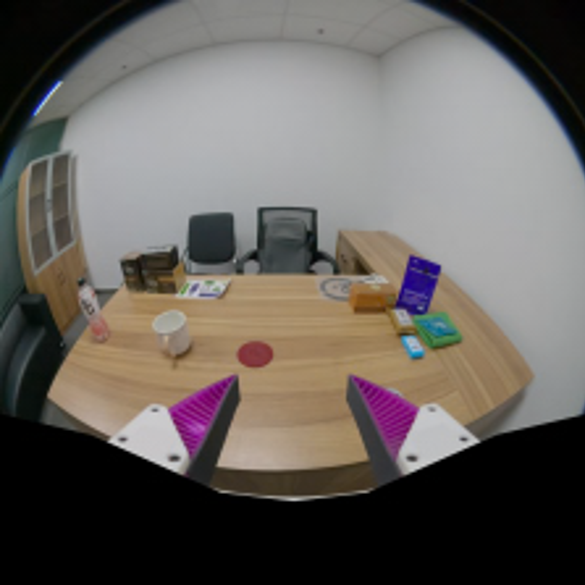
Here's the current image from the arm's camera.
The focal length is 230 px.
<question>For this image, determine the depth of the round red coaster near (255,350). Answer in m. Tell me briefly.</question>
<answer>0.565 meters from the camera.</answer>
<question>Which one is less deep in the scene, pixel (339,263) or the wooden table near (289,421)? Answer in a sentence.</question>
<answer>That's the wooden table near (289,421).</answer>
<question>Depth of the purple box near (418,282) from the viewer? Answer in m. Answer in a sentence.</question>
<answer>That's 0.686 meters.</answer>
<question>Tell me the distance from the viewpoint to the brown box near (371,292). Answer in m. Answer in a sentence.</question>
<answer>It's roughly 0.696 meters from the lens.</answer>
<question>For pixel (423,326) and pixel (371,156), whose distance to the camera is larger? Answer in a sentence.</question>
<answer>It's pixel (371,156).</answer>
<question>pixel (402,379) or pixel (245,287) nearer to camera
Answer in a sentence.</question>
<answer>Pixel (402,379) is the nearer one.</answer>
<question>The brown box near (371,292) from the round red coaster near (255,350), distance? Answer in m. Tell me briefly.</question>
<answer>About 0.394 meters.</answer>
<question>how far between pixel (339,263) and pixel (245,287)
Answer in m. Tell me briefly.</question>
<answer>Roughly 0.952 meters.</answer>
